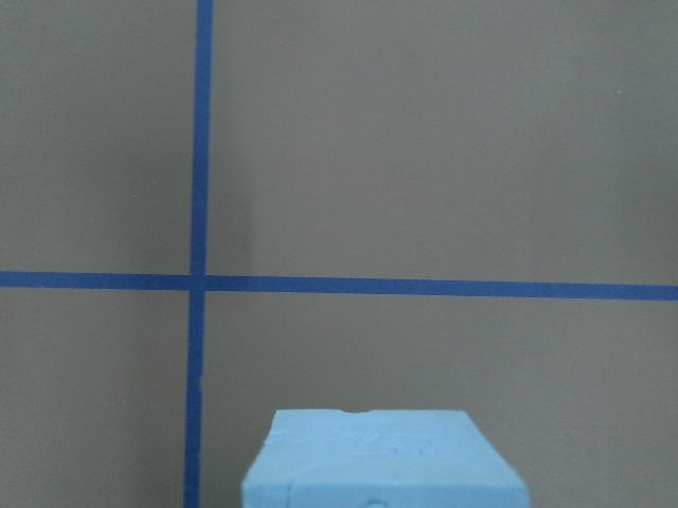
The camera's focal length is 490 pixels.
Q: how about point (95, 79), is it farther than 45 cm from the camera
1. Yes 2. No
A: 2
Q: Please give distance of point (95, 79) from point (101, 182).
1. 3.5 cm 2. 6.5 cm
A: 2
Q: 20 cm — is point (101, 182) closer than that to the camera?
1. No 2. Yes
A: 1
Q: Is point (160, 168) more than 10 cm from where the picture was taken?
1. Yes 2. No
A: 1
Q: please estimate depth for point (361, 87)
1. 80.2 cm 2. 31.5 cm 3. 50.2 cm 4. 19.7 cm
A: 2
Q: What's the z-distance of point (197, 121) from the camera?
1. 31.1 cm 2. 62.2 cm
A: 1
